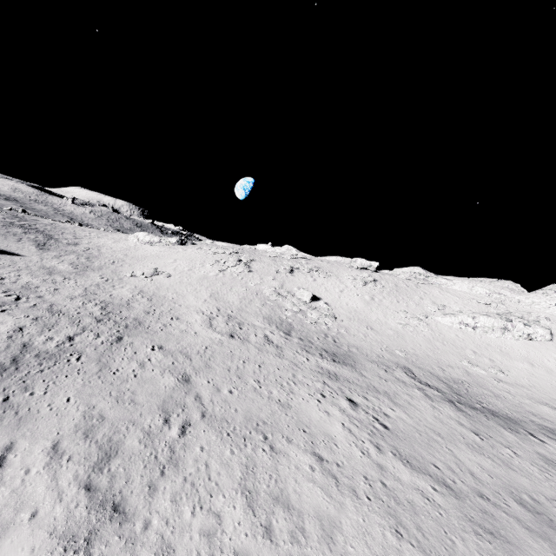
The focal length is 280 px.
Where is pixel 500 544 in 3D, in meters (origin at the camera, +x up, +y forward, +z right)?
(-9.29, 9.70, 7.77)

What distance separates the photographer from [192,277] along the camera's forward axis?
39.1 m

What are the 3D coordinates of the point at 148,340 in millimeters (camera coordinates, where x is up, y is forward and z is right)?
(-4514, 19922, -9245)

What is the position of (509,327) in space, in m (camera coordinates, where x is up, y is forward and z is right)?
(-6.03, 34.16, 28.45)

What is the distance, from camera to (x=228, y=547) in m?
8.38

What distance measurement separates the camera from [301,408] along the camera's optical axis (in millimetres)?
15641

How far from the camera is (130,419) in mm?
12469

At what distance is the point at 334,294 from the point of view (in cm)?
4012

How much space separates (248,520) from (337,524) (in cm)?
305

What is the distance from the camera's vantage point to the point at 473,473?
13.0 meters

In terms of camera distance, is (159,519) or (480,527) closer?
(159,519)

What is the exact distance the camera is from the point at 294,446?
500 inches

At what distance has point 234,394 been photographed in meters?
15.8

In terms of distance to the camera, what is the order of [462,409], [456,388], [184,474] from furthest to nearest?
[456,388], [462,409], [184,474]

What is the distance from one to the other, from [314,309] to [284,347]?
11.6 m

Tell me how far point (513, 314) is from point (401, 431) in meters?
35.4

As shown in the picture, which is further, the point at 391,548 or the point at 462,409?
the point at 462,409

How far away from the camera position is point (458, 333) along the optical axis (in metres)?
34.6

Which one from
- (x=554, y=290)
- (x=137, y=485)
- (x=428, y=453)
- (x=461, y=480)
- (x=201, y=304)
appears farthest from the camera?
(x=554, y=290)

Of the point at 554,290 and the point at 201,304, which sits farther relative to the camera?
the point at 554,290

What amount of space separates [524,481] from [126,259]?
48.5m

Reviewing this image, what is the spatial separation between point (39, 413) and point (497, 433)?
24712 millimetres

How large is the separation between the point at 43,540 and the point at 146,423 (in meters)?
4.80
